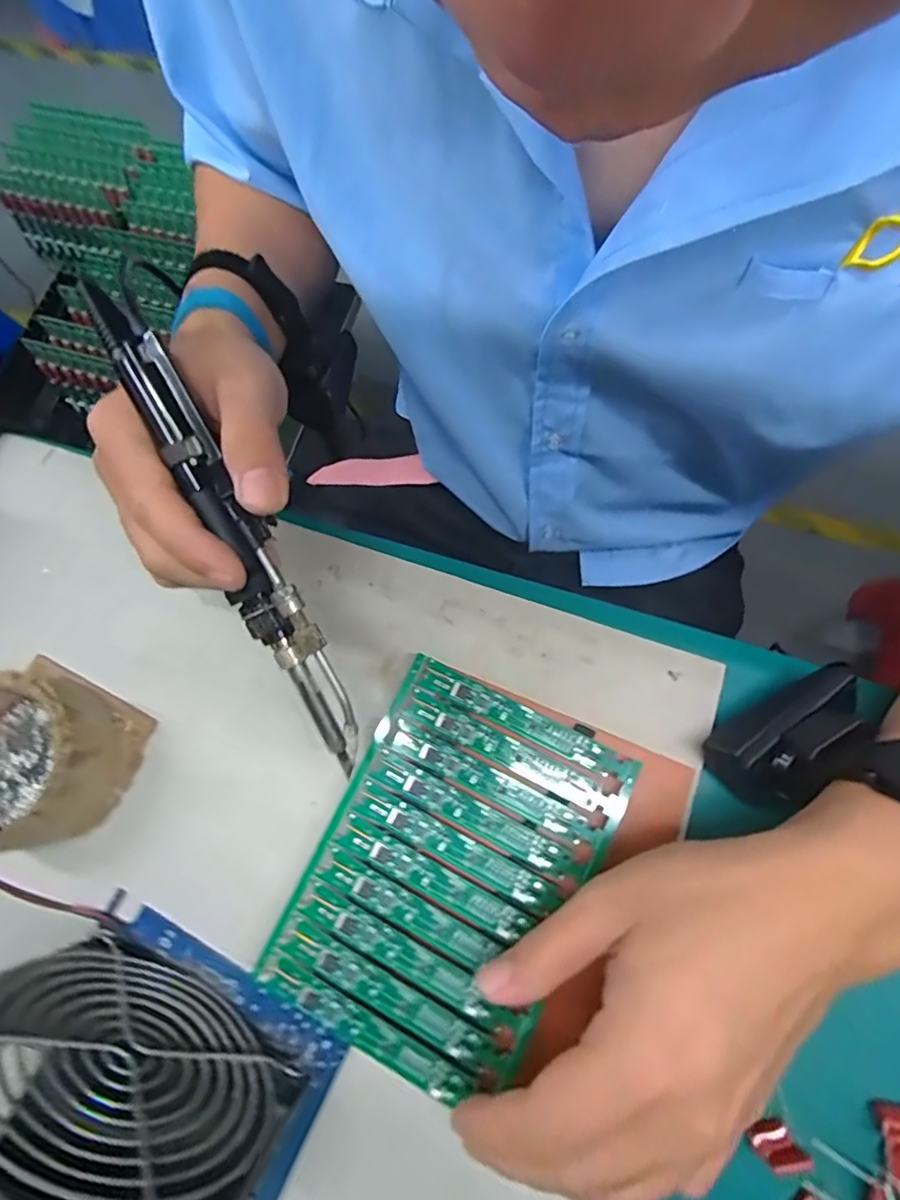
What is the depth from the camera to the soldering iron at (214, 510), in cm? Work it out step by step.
Opposite edges: (108, 296), (346, 775)
True size across the view ≈ 21.1 cm
Apparent size = √((346 − 108)² + (775 − 296)²) = 535 px
Focal length ≈ 550 px
Depth = focal length × true size / apparent size = 550 × 21.1 / 535 = 21.7 cm
